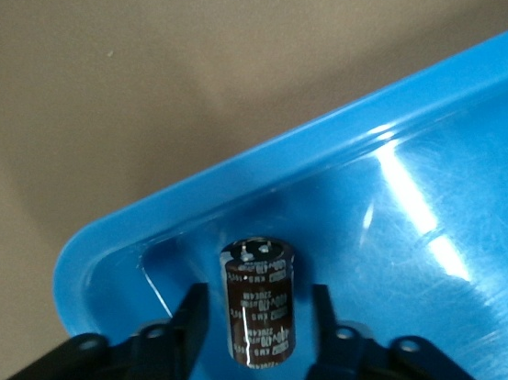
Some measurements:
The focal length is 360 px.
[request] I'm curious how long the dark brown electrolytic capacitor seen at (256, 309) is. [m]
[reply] Approx. 0.052 meters.
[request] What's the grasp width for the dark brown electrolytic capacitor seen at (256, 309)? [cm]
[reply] Approx. 2.6 centimeters.
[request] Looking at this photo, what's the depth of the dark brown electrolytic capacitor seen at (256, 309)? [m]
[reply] Approx. 0.135 meters.
